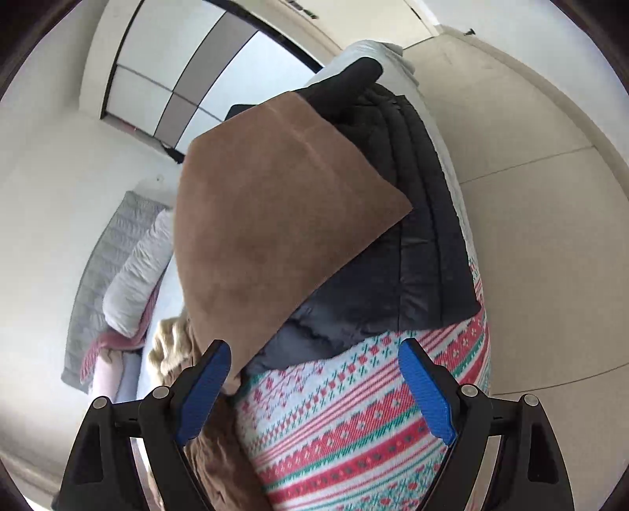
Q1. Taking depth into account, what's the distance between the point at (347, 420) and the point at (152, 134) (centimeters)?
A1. around 282.5 cm

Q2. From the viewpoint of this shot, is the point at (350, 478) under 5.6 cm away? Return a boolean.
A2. false

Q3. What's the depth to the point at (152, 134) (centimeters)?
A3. around 178.1 cm

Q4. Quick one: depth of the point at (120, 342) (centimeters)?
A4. around 113.8 cm

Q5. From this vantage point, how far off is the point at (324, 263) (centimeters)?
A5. around 16.3 cm

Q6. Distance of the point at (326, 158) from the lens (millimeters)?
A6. around 161 mm

